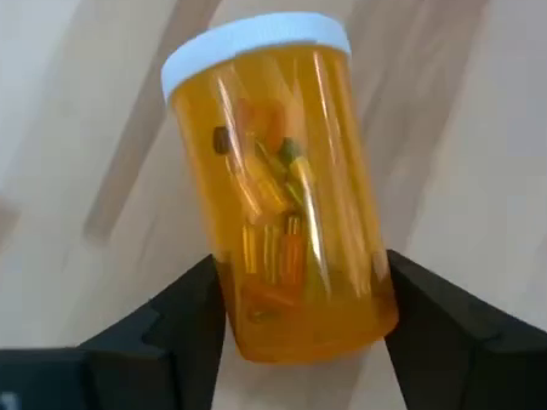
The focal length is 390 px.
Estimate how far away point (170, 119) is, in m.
0.124
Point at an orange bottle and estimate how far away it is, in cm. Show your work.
Pixel: (285, 188)
Edges: (247, 18), (308, 362)
Span in pixels = √((308 − 247)² + (362 − 18)²) = 349 px
Actual span ≈ 7.2 cm
Distance from the camera = focal length × actual span ÷ span in pixels = 390 × 7.2 ÷ 349 = 8.0 cm
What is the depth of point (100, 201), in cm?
12.0
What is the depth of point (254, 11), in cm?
13.0
